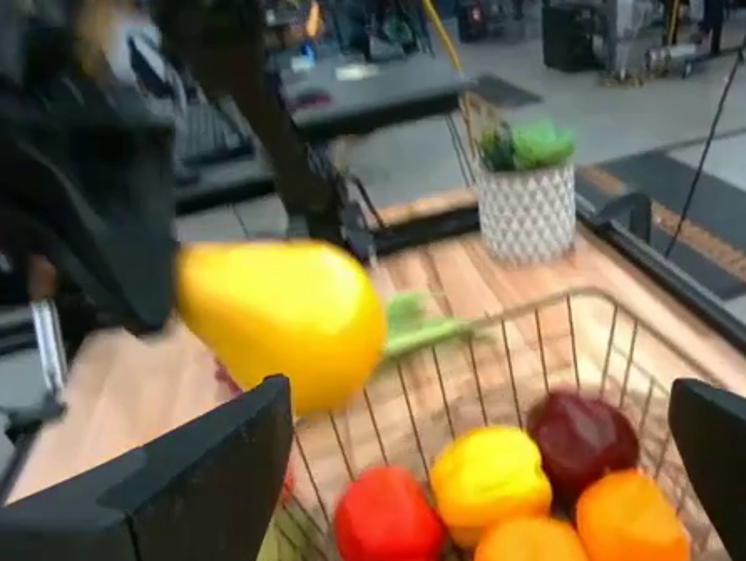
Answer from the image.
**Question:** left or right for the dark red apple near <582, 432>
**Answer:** right

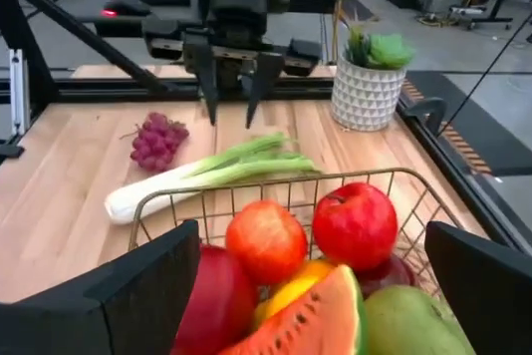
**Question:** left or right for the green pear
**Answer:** right

